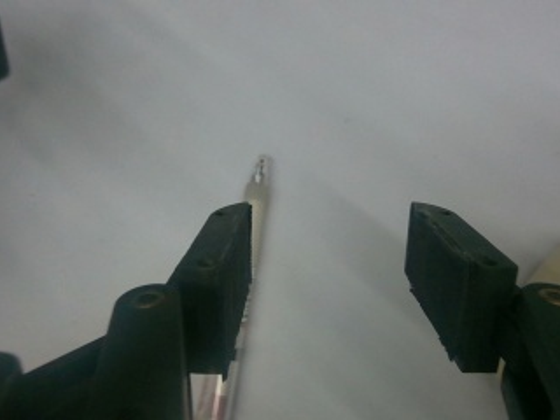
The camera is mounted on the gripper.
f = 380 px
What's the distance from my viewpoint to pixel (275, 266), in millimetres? About 185 millimetres.
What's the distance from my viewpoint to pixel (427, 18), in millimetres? About 197 millimetres.
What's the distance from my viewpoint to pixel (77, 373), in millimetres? About 59 millimetres.
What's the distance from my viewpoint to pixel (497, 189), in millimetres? About 174 millimetres.
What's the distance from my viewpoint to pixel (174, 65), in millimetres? About 218 millimetres.
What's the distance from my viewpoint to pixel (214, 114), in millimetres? About 208 millimetres.
